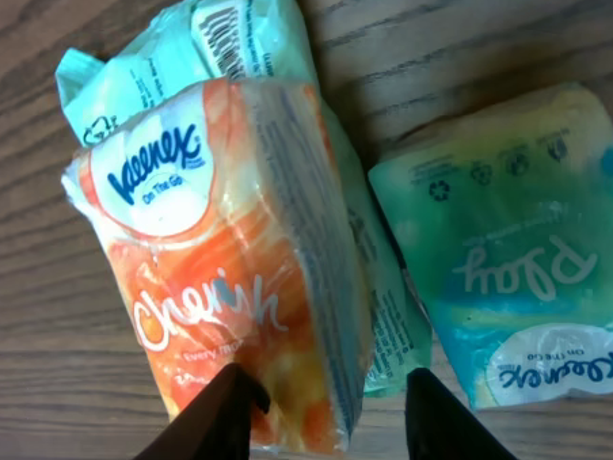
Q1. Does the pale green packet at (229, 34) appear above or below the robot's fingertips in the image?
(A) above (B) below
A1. (A)

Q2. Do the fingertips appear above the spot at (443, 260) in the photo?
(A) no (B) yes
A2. (A)

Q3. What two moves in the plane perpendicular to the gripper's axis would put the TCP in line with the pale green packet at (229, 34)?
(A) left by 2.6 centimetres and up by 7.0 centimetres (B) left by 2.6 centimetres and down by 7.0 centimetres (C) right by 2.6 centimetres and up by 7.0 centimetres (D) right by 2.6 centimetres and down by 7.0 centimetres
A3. (A)

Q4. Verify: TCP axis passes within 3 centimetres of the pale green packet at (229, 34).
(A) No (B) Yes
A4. (A)

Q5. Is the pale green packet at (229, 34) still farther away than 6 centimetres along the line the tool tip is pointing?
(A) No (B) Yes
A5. (A)

